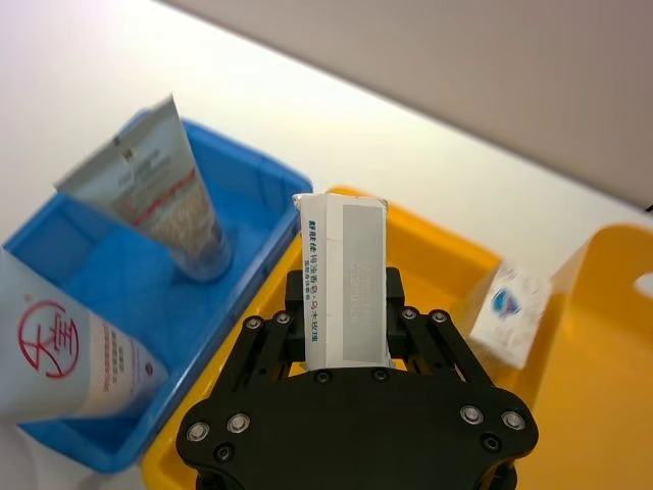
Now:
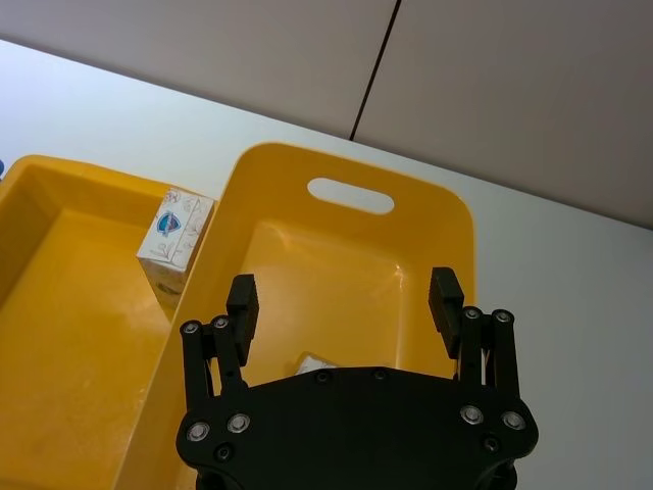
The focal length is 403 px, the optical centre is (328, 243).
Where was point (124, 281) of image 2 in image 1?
hidden
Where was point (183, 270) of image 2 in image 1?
[522, 366]
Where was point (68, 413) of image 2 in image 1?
hidden
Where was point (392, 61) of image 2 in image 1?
out of view
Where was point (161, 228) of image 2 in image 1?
[497, 307]
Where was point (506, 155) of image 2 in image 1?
out of view
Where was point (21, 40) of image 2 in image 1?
[310, 68]
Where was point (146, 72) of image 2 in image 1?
[421, 108]
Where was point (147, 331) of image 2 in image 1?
hidden
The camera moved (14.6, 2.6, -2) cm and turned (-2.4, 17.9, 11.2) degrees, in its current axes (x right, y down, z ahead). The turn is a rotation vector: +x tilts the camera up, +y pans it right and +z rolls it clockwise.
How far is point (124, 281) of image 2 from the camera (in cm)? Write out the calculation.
Match in image 1: hidden, so can't triangulate
Estimated depth ≈ 35.8 cm
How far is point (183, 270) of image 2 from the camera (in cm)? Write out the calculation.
Match in image 1: (522, 366)
Lens distortion: small
Corrected for the turn = (522, 366) rotated by (2.4, -17.9, -11.2) degrees = (399, 313)
Disparity in x = 399 - 183 = 216 px
Pixels from centre = 399 - 328 = 71 px
Depth = (focal length · move right - pixels from centre · move ahead) / disparity = (403 · 14.6 - 71 · (-2)) / 216 = (5883.8 - (-142)) / 216 = 6025.8 / 216 = 27.9 cm
